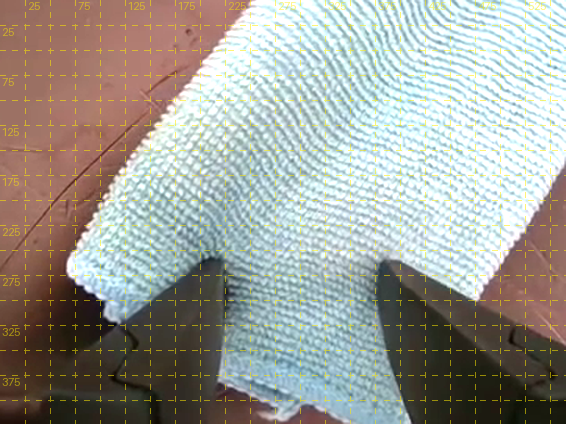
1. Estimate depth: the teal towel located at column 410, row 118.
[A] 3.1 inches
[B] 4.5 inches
B
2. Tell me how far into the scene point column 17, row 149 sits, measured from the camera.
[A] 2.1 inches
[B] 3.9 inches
B
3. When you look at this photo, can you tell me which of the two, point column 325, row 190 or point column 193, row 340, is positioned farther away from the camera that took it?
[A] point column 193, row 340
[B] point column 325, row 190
B
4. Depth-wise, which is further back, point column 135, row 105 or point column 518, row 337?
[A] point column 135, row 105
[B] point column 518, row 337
A
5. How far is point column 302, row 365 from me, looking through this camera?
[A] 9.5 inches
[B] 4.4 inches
B
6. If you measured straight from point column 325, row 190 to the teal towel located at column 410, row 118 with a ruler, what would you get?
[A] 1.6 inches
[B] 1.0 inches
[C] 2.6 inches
B
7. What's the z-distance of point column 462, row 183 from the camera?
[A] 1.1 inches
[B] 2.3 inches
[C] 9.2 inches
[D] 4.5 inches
D
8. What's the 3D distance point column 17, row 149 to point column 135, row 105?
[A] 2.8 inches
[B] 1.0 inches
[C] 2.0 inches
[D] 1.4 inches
B
